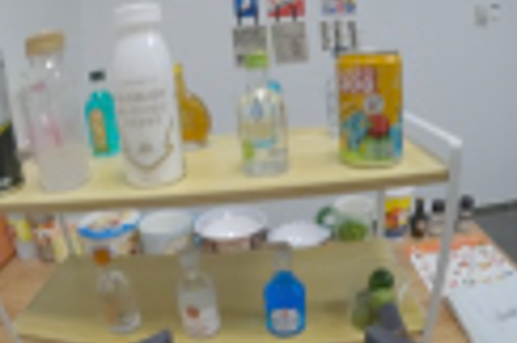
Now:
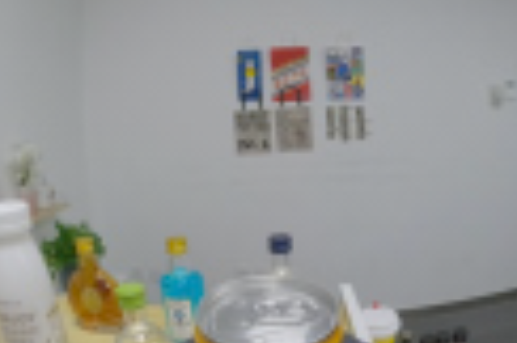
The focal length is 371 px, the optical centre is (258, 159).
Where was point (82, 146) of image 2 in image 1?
[83, 73]
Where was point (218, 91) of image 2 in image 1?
[214, 9]
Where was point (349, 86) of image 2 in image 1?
[341, 2]
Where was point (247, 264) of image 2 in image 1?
hidden
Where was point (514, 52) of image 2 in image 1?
out of view
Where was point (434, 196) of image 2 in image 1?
[425, 108]
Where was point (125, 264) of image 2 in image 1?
hidden
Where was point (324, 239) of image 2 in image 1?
hidden
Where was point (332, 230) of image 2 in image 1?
hidden
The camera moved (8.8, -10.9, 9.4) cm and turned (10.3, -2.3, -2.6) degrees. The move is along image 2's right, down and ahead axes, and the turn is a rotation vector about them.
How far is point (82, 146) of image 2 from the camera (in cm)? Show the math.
In image 1: (83, 73)
Lens distortion: too large to triangulate
Depth ≈ 200.8 cm
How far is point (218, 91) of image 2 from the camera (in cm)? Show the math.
In image 1: (214, 9)
Lens distortion: too large to triangulate
Depth ≈ 197.4 cm
